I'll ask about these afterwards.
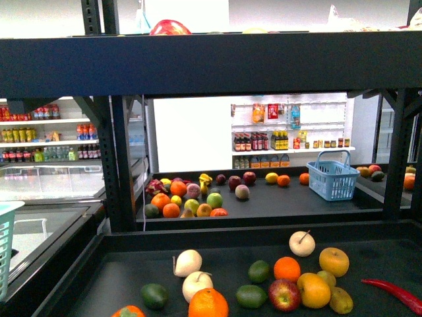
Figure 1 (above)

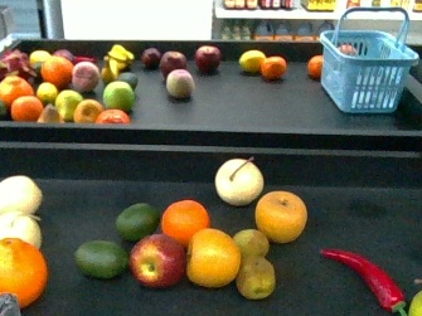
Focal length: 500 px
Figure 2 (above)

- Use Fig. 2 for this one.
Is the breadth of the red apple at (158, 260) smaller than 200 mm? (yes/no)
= Yes.
